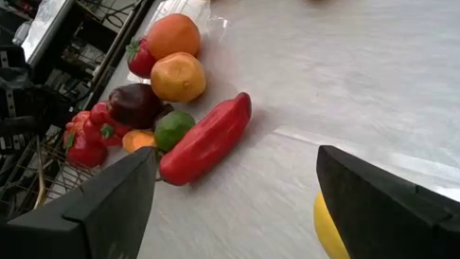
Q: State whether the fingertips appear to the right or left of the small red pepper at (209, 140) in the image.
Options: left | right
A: right
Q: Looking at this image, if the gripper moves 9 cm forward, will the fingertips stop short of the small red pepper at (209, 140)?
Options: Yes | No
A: Yes
